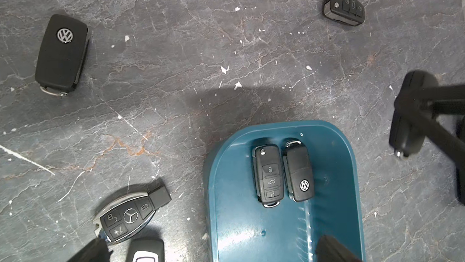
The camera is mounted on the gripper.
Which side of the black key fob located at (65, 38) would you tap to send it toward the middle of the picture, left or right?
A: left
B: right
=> A
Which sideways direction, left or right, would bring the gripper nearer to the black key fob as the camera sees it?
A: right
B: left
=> B
